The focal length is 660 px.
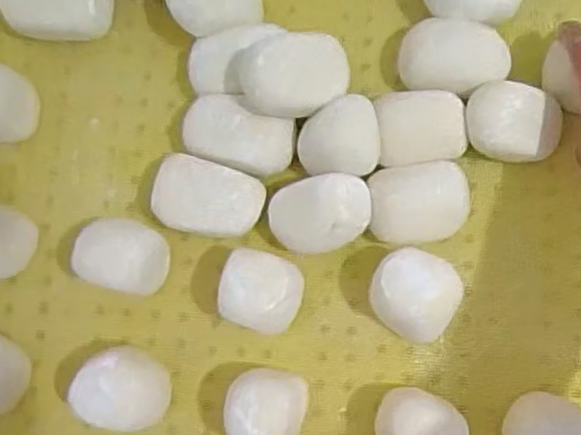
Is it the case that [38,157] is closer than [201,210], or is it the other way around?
[201,210]

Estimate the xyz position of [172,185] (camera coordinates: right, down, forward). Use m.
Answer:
(-0.078, -0.021, 0.472)

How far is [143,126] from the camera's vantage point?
20.65 inches

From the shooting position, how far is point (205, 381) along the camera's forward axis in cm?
48.4

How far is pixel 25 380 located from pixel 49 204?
0.421 feet

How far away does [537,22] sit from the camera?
0.50m

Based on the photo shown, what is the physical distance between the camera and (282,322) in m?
0.45

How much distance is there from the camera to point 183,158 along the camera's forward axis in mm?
471

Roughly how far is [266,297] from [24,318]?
192mm

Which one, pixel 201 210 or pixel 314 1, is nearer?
pixel 201 210

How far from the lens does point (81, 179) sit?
0.52 metres

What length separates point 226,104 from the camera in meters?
0.47

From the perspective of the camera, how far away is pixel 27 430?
50.0cm

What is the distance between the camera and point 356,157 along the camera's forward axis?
17.57 inches

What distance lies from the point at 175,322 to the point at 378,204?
172mm

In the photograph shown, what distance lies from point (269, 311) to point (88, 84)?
230 millimetres

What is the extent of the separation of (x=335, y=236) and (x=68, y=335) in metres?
0.21

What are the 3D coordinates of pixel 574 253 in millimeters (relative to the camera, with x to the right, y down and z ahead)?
(209, 26, 458)

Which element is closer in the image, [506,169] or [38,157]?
[506,169]

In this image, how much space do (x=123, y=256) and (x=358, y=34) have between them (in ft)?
0.78

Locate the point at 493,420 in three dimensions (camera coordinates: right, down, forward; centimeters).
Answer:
(14.5, 14.5, 44.4)
